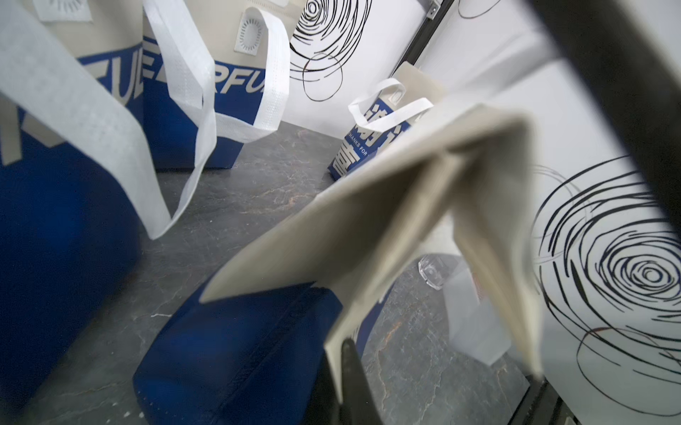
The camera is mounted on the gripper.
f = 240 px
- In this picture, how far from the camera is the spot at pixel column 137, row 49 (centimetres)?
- approx. 14.4 centimetres
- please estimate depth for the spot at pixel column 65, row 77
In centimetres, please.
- approx. 6.2 centimetres
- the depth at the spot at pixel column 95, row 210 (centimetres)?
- approx. 14.3 centimetres
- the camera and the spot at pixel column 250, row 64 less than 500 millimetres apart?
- yes
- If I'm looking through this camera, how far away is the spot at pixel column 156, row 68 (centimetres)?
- approx. 20.7 centimetres
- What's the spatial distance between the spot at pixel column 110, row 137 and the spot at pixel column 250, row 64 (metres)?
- approx. 0.215 metres
